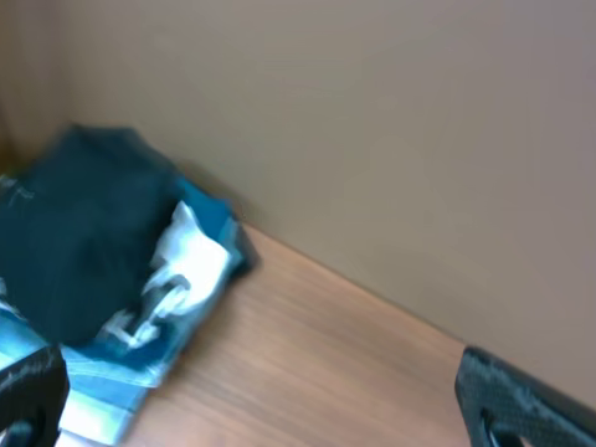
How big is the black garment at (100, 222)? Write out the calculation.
True size ≈ 19.0 cm
Opposite edges: (6, 301), (170, 164)
Apparent size = √((170 − 6)² + (301 − 164)²) = 214 px
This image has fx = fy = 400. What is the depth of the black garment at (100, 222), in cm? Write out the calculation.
Distance = focal length × true size / apparent size = 400 × 19.0 / 214 = 35.5 cm
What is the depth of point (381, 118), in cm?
41.9
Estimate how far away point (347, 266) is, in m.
0.603
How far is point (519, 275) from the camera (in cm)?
46.7
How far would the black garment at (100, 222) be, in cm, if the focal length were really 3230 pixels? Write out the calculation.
Distance = focal length × true size / apparent size = 3230 × 19.0 / 214 = 286.8 cm
